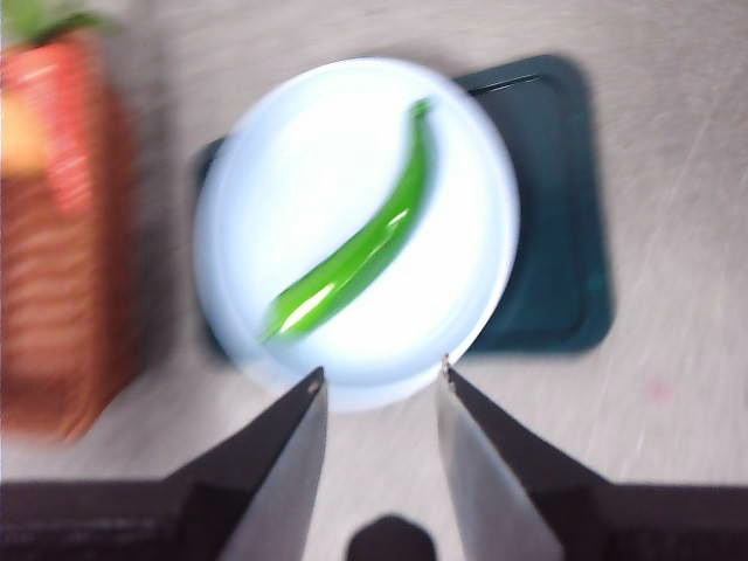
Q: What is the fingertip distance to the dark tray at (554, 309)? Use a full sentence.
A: Measured from the fingertips, the dark tray at (554, 309) is 178 millimetres away.
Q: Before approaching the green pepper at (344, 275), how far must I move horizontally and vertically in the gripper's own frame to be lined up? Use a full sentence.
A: The alignment correction needed for the green pepper at (344, 275) in the tool frame is 23 millimetres left and 33 millimetres down.
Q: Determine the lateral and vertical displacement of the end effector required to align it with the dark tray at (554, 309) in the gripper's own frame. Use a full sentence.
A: The in-plane displacement from the gripper axis to the dark tray at (554, 309) amounts to 89 millimetres right and 43 millimetres down.
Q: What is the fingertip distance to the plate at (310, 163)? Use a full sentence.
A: Measured from the fingertips, the plate at (310, 163) is 243 millimetres away.
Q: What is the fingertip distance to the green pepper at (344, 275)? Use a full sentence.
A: Measured from the fingertips, the green pepper at (344, 275) is 177 millimetres away.
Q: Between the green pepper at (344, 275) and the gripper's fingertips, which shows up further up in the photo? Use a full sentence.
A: In the photo, the green pepper at (344, 275) appears further up.
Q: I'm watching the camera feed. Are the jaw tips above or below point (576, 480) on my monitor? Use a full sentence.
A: In the picture, the jaw tips are above point (576, 480).
